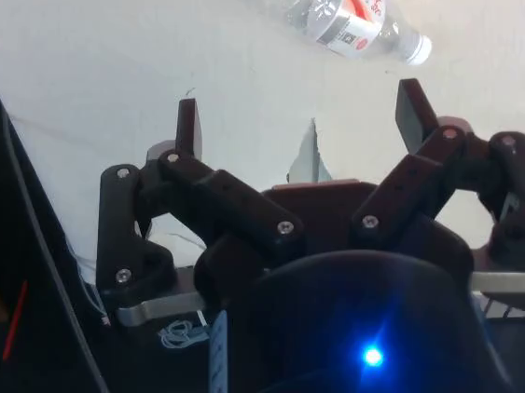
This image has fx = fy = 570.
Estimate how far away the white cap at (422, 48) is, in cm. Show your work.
Physical span ≈ 2.8 cm
Edge pixels: (414, 64), (428, 38)
Span in the image = √((428 - 414)² + (64 - 38)²) = 30 px
Depth = focal length · physical span / span in the image = 570 · 2.8 / 30 = 53.2 cm
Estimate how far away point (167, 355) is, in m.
1.122
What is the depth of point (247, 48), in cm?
62.5
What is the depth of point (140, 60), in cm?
63.9
